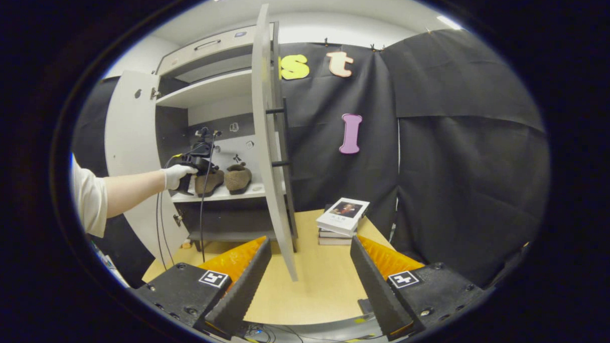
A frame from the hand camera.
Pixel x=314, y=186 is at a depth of 106.9 cm.
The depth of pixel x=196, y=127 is 65.6 cm.
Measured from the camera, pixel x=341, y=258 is 52.5 cm away.
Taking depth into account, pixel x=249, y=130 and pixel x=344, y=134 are 60.8 cm apart.
